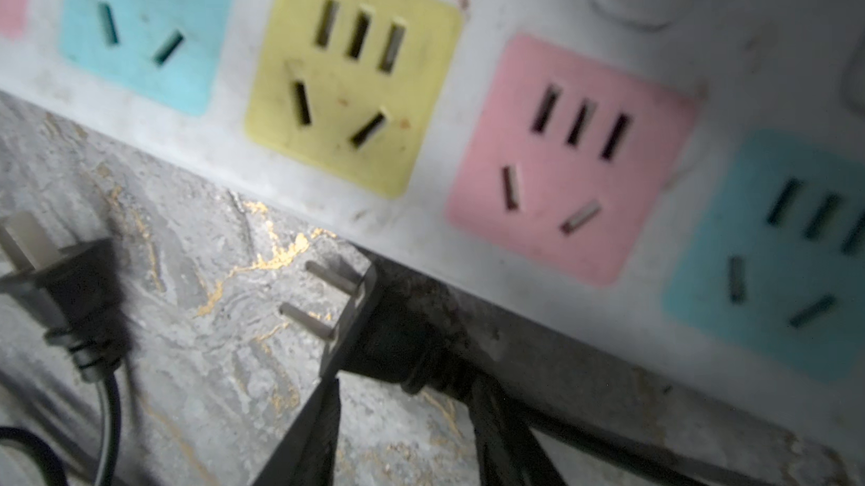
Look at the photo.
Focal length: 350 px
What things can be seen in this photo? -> A power strip with coloured sockets, two black plugs with cables, and dark gripper fingers on a marbled surface.
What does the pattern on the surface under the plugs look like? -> It has a grey marbled pattern with gold-coloured veins.
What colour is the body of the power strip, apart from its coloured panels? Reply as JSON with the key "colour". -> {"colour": "white"}
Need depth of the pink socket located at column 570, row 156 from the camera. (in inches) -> It's about 2.4 inches away.
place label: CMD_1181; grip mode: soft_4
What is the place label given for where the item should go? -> CMD_1181
